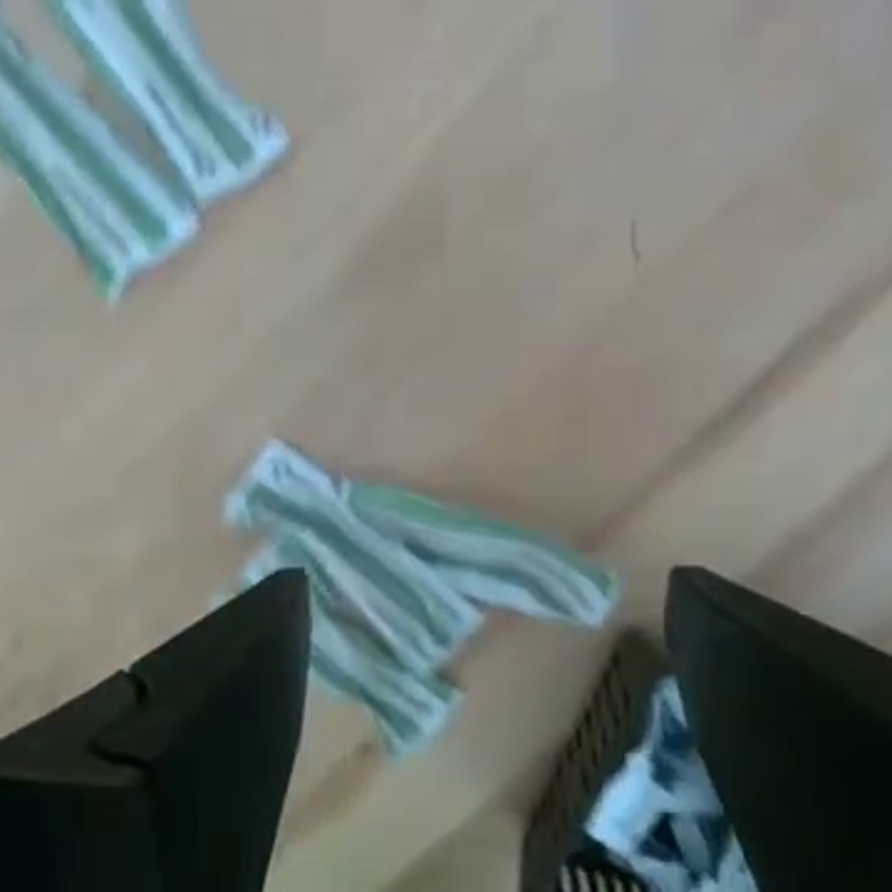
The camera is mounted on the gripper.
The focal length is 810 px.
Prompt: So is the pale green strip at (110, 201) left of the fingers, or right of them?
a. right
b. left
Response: b

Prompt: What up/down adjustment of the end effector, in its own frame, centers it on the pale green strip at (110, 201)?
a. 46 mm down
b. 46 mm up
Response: b

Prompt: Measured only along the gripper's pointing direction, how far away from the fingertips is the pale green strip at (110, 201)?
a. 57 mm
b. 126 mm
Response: b

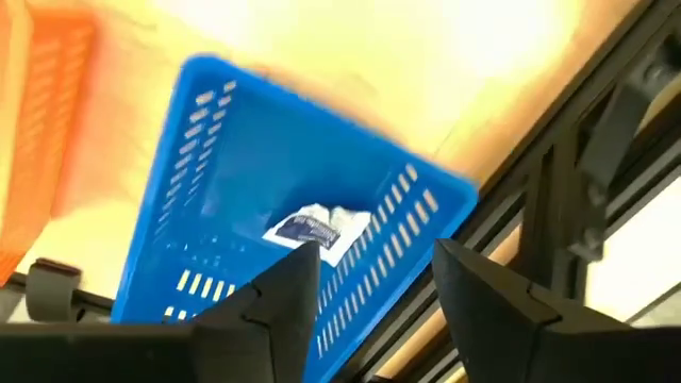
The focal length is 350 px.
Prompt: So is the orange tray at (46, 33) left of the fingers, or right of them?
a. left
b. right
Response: a

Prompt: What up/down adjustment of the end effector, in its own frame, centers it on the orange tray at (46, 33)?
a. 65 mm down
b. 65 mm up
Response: b

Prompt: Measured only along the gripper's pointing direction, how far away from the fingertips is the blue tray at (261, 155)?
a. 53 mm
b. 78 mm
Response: b

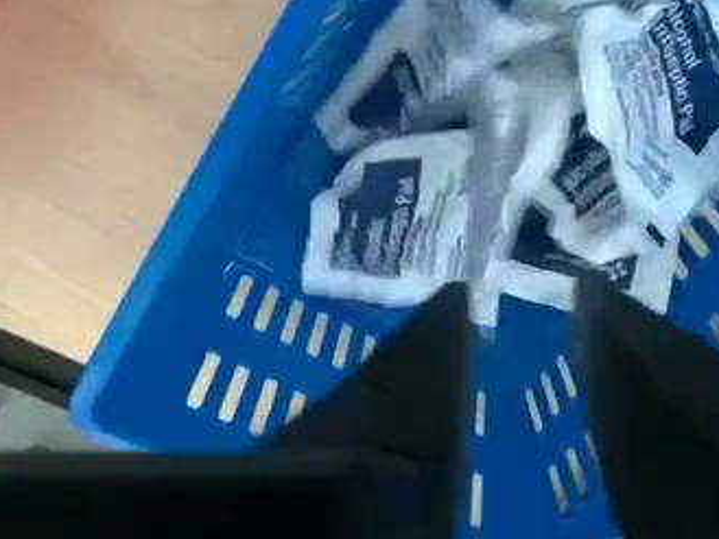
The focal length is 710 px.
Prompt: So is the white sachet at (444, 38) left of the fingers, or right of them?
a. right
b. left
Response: b

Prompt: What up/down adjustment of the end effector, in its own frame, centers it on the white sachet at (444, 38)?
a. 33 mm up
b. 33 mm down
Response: a

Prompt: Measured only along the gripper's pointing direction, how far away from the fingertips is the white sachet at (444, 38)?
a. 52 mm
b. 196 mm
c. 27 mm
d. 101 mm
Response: a

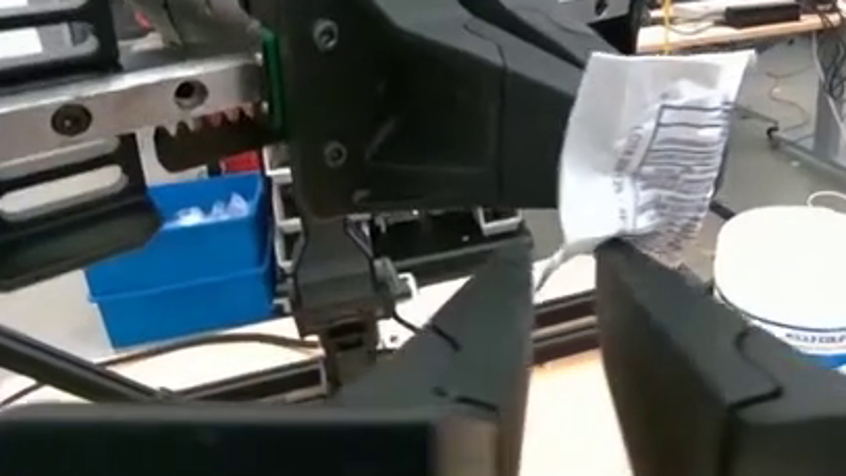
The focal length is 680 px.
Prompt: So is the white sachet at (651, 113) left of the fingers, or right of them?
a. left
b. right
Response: b

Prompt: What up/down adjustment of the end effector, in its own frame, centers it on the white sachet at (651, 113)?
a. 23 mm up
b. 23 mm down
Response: a

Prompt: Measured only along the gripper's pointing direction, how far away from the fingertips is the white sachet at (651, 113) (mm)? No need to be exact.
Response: 6 mm

